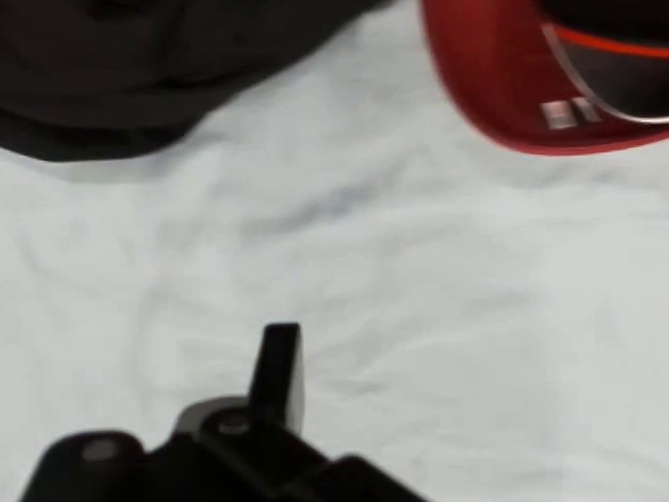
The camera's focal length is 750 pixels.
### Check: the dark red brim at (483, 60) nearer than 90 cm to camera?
Yes

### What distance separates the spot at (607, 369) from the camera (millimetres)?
508

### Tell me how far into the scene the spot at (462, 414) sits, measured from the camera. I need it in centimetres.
52.5

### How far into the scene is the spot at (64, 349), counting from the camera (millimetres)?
488

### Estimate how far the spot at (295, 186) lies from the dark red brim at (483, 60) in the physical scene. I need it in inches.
4.9

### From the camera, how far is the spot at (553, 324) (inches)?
19.2

